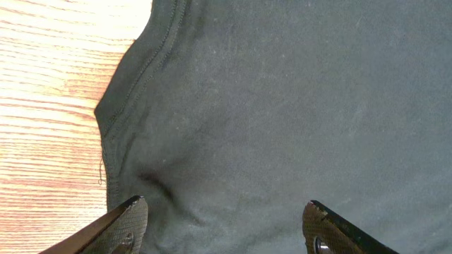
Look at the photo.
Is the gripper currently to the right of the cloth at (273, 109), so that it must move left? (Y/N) N
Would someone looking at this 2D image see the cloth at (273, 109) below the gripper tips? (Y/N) N
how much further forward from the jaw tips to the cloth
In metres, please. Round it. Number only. 0.14
